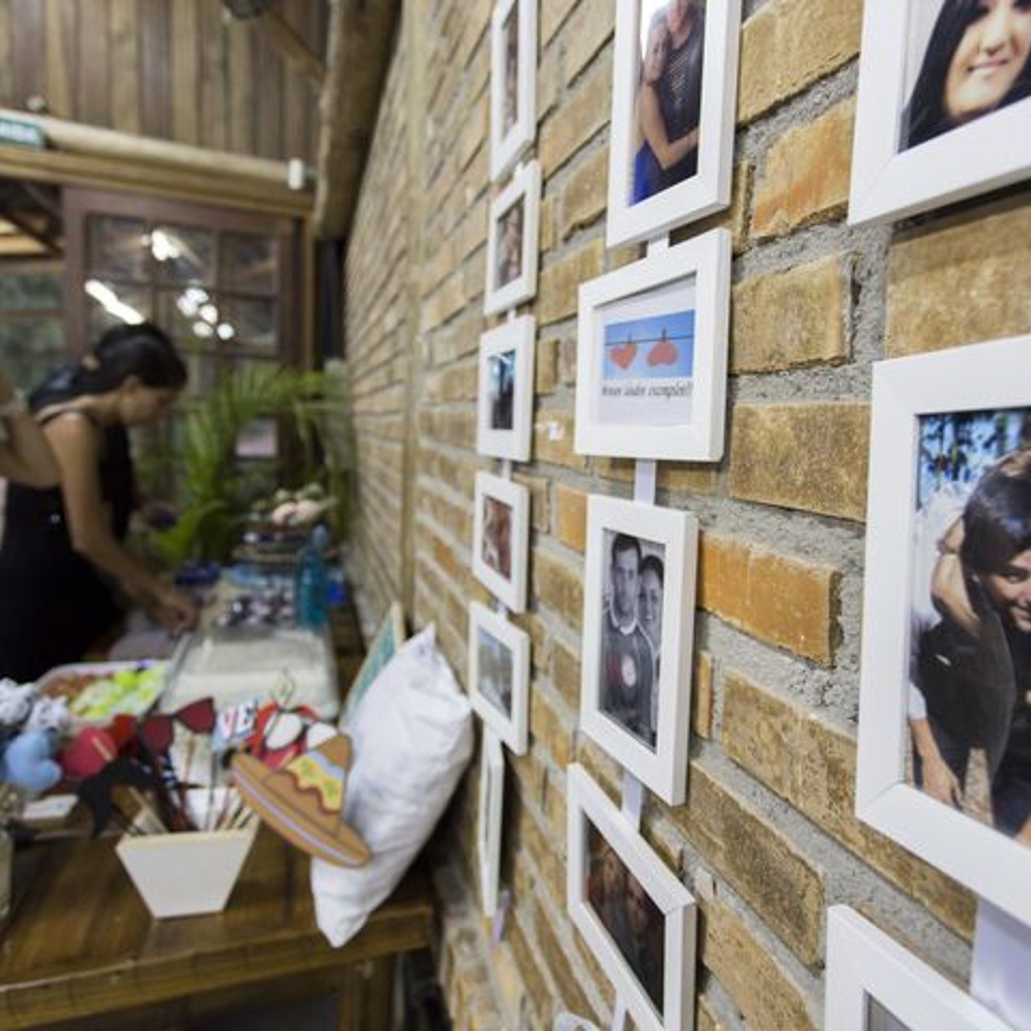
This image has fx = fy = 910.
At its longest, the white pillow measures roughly 361 mm.
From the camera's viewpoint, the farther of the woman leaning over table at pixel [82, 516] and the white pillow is the woman leaning over table.
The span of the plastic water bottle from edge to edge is 61 mm.
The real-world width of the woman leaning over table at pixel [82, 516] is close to 416 mm.
